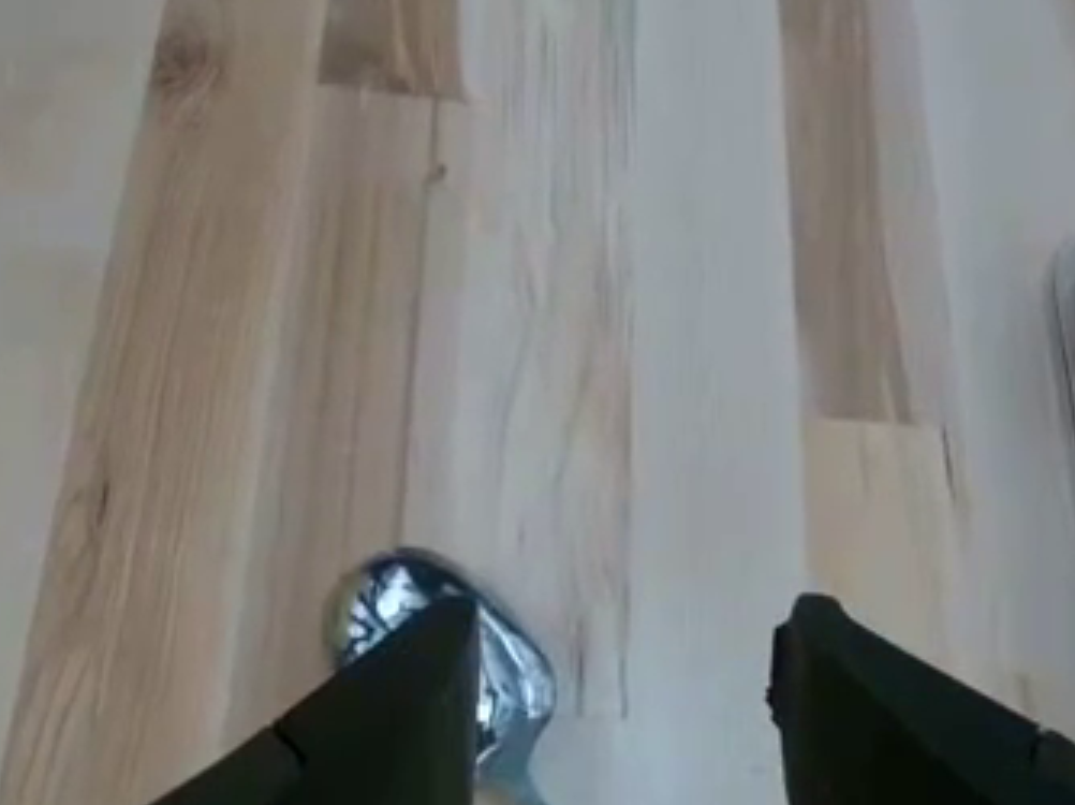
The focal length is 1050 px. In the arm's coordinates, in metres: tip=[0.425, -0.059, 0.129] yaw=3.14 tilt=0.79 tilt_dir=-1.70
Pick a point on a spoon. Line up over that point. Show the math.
Spoon: pixel (506, 687)
Going straight down, the gripper lands at: (502, 796)
Error right in the picture ≈ 0.000 m
Error up in the picture ≈ 0.021 m
Picture right, in the arm's axes = (cos(yaw), sin(yaw)) = (cos(3.14), sin(3.14)) = (-1.000, 0.002)
Picture up, in the arm's axes = (-sin(yaw), cos(yaw)) = (-0.002, -1.000)
Move = error right × picture right + error up × picture up = 0.000 × (-1.000, 0.002) + 0.021 × (-0.002, -1.000) = (0.000, -0.021) m
Goal = tip + move = (0.425, -0.059) + (0.000, -0.021) = (0.425, -0.080) m
Length of the move = √(0.000² + (-0.021)²) = 0.021 m
Lined up before the move (within 0.02 m)? 0.021 ≥ 0.02, so no
